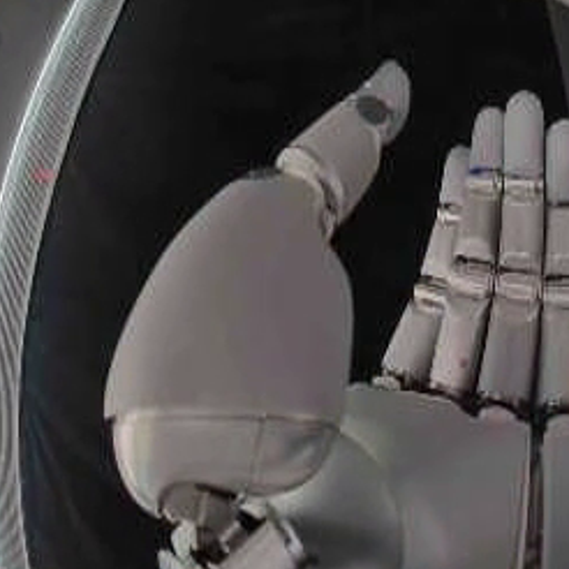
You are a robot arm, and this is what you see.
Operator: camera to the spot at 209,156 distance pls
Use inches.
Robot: 33.9in
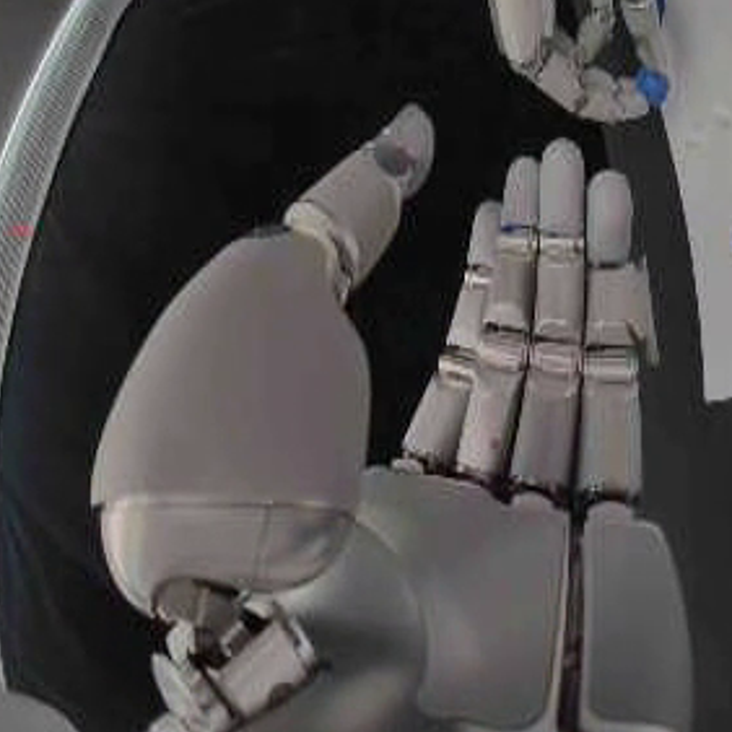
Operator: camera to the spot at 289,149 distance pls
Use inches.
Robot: 29.7in
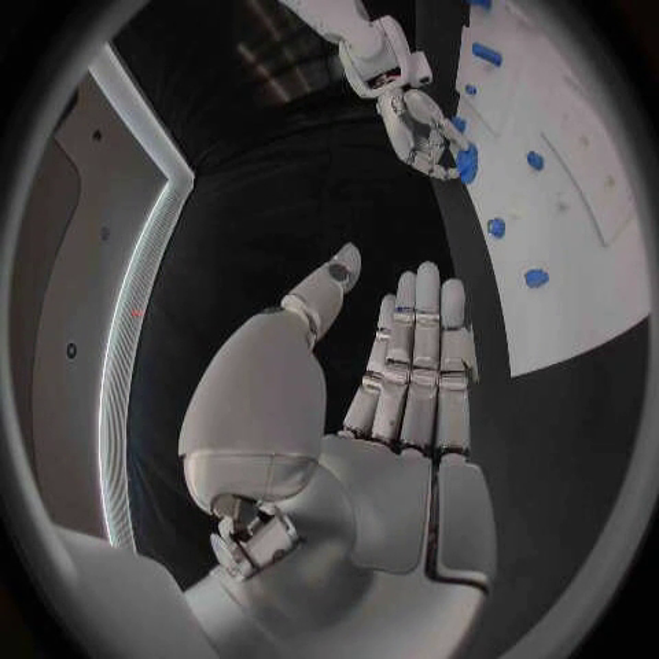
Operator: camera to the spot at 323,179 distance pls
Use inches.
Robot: 35.2in
